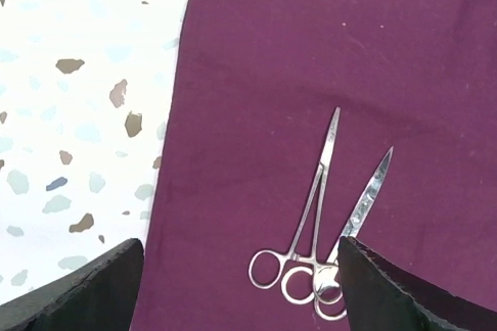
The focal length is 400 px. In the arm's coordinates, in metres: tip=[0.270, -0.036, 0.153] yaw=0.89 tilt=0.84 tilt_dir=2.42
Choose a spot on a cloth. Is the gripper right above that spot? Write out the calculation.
Cloth: pixel (392, 27)
Where the gripper would land: (241, 211)
Offset right in the image ≈ 0.112 m
Offset up in the image ≈ 0.137 m
Image right, in the arm's axes = (cos(yaw), sin(yaw)) = (cos(0.89), sin(0.89)) = (0.629, 0.777)
Image up, in the arm's axes = (-sin(yaw), cos(yaw)) = (-0.777, 0.629)
Move = offset right · image right + offset up · image up = 0.112 · (0.629, 0.777) + 0.137 · (-0.777, 0.629) = (-0.036, 0.173) m
Target = tip + move = (0.270, -0.036) + (-0.036, 0.173) = (0.234, 0.137) m
Length of the move = √((-0.036)² + 0.173²) = 0.177 m
Lined up (within 0.02 m)? 0.177 ≥ 0.02, so no
